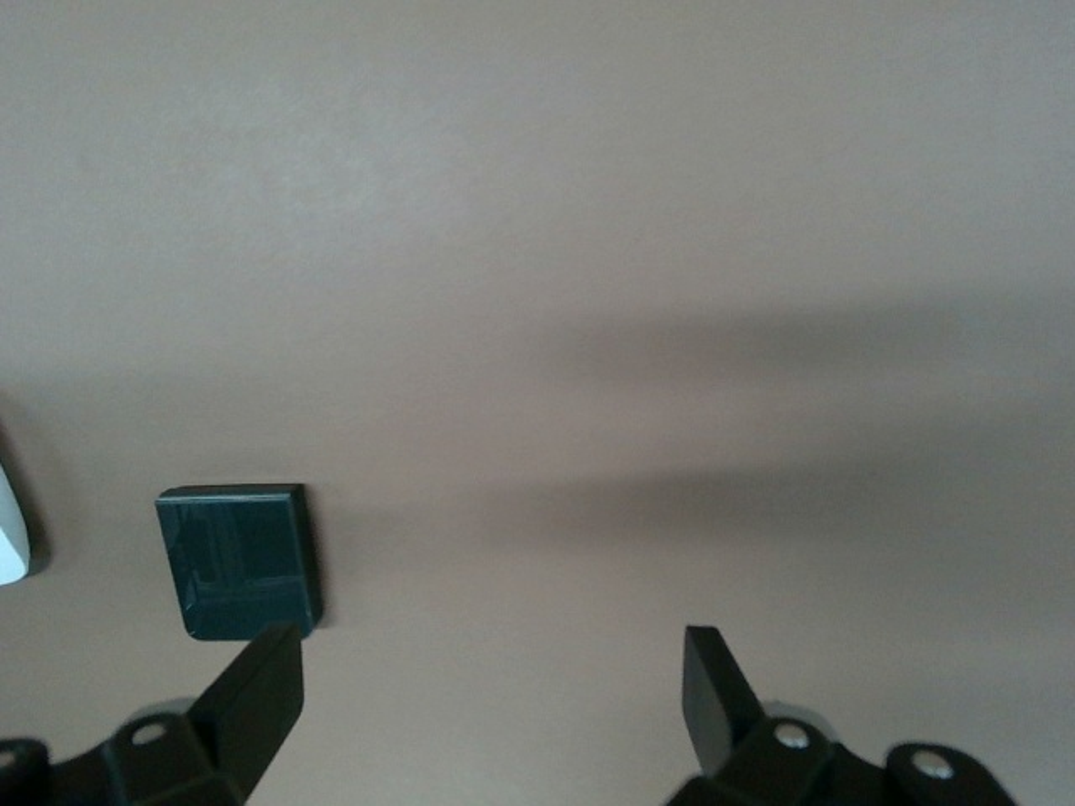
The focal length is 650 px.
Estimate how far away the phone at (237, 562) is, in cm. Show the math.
Actual size ≈ 7.4 cm
Endpoints: (172, 570), (314, 554)
Size in pixels = sqrt((314 - 172)^2 + (570 - 554)^2) = 143 px
Depth = focal length * actual size / size in pixels = 650 * 7.4 / 143 = 33.6 cm
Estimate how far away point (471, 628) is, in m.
0.35
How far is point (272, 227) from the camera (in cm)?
30.0
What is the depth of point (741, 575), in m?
0.33
